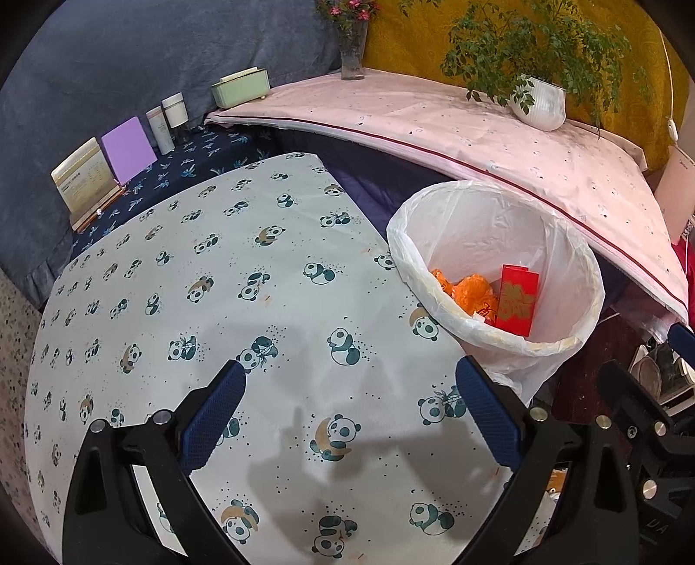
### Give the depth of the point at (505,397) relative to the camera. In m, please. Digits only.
0.074

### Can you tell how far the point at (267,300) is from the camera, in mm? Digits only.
241

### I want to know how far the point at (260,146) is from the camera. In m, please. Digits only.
0.718

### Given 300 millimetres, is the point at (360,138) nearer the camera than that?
no

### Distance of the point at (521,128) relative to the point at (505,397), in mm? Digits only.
666

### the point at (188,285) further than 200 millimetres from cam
yes

